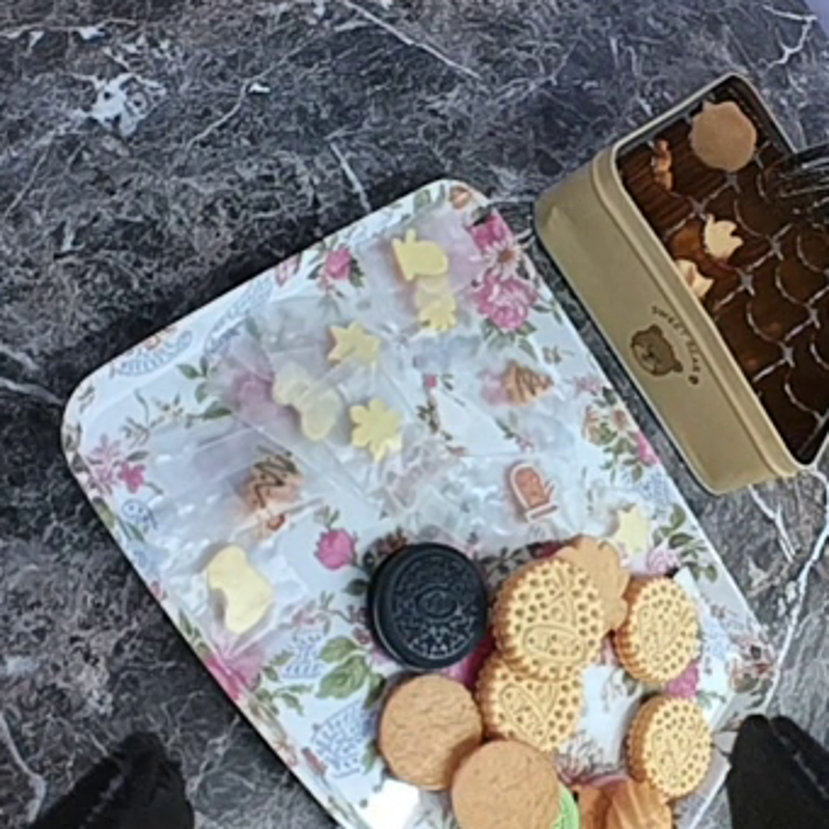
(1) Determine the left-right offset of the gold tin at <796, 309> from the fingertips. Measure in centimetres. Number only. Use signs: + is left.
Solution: -18.4
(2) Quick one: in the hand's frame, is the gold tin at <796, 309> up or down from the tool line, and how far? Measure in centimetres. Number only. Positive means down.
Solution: 7.3
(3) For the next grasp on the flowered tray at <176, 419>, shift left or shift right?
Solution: left
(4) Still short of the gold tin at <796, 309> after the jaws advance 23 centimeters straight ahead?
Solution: yes
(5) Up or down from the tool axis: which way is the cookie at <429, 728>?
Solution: down
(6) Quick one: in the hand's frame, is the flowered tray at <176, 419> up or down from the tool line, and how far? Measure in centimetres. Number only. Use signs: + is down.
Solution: 4.8
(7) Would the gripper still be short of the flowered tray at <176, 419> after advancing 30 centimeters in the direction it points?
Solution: no
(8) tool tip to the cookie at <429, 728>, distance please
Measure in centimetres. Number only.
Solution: 19.9
